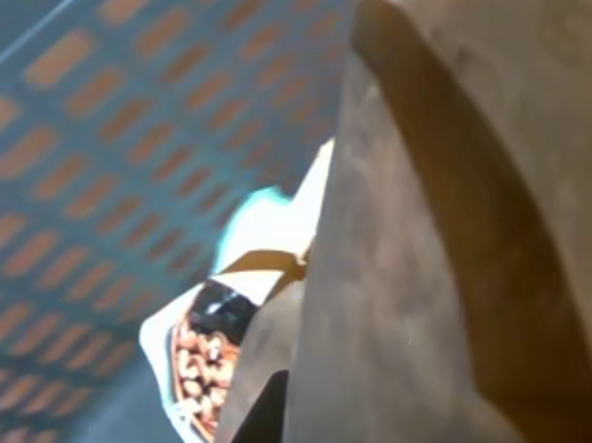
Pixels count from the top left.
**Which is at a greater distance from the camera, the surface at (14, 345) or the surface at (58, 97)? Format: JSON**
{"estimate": "surface at (14, 345)"}

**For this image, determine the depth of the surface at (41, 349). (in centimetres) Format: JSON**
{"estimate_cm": 35.3}

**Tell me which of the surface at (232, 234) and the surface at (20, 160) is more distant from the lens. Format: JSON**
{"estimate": "surface at (232, 234)"}

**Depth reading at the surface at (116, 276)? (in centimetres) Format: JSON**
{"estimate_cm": 35.6}

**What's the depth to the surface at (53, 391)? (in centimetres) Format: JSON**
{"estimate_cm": 38.2}

